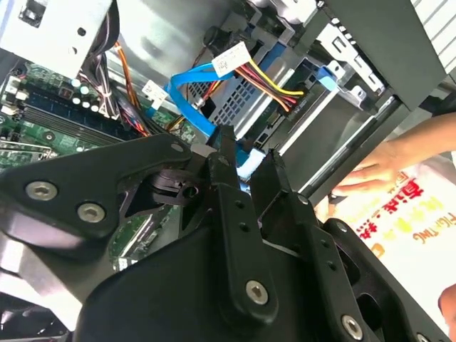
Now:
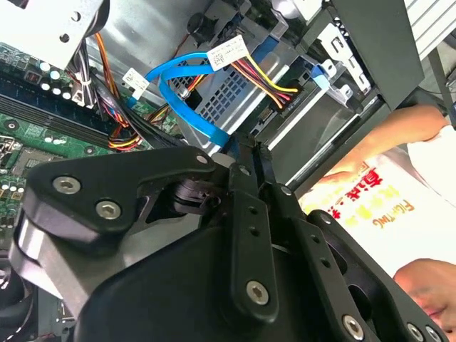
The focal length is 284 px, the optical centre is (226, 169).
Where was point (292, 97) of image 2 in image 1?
[298, 100]
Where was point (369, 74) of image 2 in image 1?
[379, 73]
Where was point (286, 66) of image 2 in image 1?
[291, 70]
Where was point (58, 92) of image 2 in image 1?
[87, 105]
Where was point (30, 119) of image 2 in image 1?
[64, 130]
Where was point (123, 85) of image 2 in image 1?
[146, 97]
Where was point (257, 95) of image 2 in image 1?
[264, 99]
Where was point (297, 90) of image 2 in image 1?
[303, 93]
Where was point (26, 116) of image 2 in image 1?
[60, 128]
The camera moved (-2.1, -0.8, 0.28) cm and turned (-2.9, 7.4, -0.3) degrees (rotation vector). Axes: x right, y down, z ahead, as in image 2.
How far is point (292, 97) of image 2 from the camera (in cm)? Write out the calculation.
Same point in image 1: (298, 100)
Lens distortion: small
Corrected for the turn = (298, 100) rotated by (2.9, -7.4, 0.3) degrees = (261, 87)
Parallax in x = 261 - 292 = -31 px
Pixels from centre = 261 - 226 = 35 px
Depth = (focal length · move right - pixels from centre · move ahead) / parallax = (284 · (-2.1) - 35 · 0.28) / (-31) = (-596.4 - 9.8) / (-31) = -606.2 / (-31) = 19.6 cm
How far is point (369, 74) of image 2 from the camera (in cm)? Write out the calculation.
Same point in image 1: (379, 73)
Lens distortion: small
Corrected for the turn = (379, 73) rotated by (2.9, -7.4, 0.3) degrees = (337, 64)
Parallax in x = 337 - 369 = -32 px
Pixels from centre = 337 - 226 = 111 px
Depth = (focal length · move right - pixels from centre · move ahead) / parallax = (284 · (-2.1) - 111 · 0.28) / (-32) = (-596.4 - 31.08) / (-32) = -627.48 / (-32) = 19.6 cm
